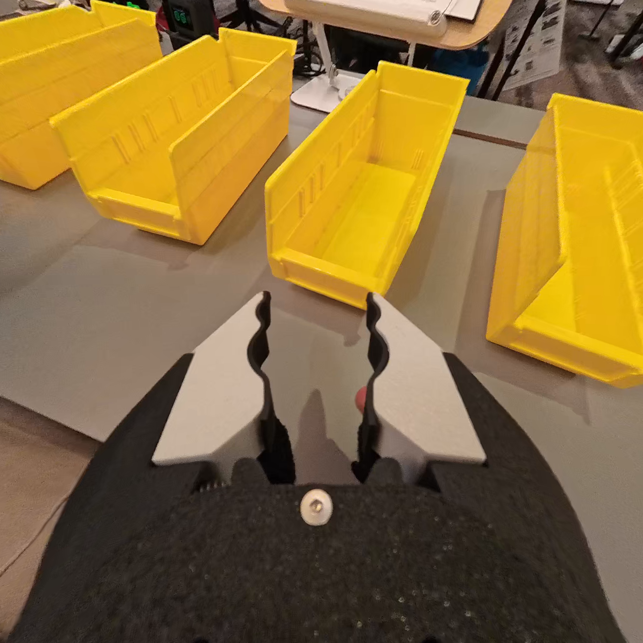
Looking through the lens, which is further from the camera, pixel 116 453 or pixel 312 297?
pixel 312 297

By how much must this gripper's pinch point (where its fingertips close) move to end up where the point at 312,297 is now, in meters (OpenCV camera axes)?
(-0.008, -0.008, 0.109)

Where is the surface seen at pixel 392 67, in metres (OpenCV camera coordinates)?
(0.083, -0.298, 0.316)

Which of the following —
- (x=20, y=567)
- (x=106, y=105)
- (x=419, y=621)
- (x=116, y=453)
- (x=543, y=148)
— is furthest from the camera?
(x=543, y=148)

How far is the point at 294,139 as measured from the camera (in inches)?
16.28

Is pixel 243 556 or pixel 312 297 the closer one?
pixel 243 556

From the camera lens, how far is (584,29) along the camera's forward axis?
3.335 metres

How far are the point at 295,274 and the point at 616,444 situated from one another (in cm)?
27.9

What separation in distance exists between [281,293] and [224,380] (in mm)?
186

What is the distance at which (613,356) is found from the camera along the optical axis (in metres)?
0.186

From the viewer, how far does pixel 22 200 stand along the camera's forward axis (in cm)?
30.7

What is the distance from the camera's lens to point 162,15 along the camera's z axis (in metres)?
1.930

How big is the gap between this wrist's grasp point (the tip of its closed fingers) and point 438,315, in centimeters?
15.4

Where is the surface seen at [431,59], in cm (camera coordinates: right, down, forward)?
(70.9, -168.8, 173.8)

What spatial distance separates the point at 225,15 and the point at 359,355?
3605 mm

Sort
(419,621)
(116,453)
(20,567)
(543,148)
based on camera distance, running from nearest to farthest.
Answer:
(419,621) → (116,453) → (20,567) → (543,148)

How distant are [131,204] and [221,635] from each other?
296mm

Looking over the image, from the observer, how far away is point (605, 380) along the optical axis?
0.201 metres

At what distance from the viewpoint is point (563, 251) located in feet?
0.532

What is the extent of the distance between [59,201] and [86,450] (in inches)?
11.25

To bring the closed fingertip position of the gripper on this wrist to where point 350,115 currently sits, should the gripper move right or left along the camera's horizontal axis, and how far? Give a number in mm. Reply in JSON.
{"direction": "right", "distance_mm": 31}

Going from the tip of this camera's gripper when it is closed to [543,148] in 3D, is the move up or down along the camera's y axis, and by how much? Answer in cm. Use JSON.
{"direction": "up", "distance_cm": 15.4}

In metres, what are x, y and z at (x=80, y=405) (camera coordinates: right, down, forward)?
(-0.176, 0.062, 0.197)

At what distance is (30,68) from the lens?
273 mm

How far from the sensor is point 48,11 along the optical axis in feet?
1.119

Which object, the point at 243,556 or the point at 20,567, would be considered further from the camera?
the point at 20,567

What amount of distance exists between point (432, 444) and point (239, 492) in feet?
0.144
